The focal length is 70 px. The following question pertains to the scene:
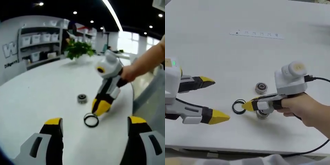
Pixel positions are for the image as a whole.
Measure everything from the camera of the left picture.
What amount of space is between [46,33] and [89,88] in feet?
8.817

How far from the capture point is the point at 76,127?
0.186 meters

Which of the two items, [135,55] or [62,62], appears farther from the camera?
[135,55]

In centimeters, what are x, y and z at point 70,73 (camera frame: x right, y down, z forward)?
(-9.9, -7.0, 58.5)

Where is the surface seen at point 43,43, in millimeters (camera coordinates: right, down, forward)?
(-1202, -1120, 1715)

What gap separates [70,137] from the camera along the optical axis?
0.512 ft

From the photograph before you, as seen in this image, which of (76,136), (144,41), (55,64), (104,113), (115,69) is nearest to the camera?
(76,136)

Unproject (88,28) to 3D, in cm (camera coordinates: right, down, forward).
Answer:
(18.2, -300.0, 321.8)

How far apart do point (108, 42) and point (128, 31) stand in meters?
3.584

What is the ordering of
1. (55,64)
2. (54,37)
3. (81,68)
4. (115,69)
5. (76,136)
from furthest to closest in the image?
(54,37) → (55,64) → (81,68) → (115,69) → (76,136)

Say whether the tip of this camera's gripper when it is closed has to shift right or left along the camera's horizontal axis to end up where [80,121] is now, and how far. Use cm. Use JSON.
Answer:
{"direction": "left", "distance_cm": 2.9}

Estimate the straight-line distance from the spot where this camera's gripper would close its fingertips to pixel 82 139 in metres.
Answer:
0.100

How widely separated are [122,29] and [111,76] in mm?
5477

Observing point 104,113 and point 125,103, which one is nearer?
point 104,113

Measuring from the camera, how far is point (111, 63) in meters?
0.200

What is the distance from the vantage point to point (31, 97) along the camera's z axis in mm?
317

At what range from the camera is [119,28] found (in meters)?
3.261

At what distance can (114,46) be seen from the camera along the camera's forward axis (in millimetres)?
4260

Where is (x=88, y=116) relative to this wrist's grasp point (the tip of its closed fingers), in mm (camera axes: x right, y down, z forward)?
(-5, 47, 106)

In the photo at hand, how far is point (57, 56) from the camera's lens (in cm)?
224.9

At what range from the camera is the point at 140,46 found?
10.557 feet

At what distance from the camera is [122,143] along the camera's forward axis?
119 mm

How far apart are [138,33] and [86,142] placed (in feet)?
18.802

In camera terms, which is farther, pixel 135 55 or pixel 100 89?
pixel 135 55

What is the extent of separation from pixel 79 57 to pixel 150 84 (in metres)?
0.747

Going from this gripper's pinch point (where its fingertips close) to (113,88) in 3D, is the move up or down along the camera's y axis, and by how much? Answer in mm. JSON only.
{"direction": "up", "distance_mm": 46}

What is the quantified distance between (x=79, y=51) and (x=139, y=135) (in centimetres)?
82.1
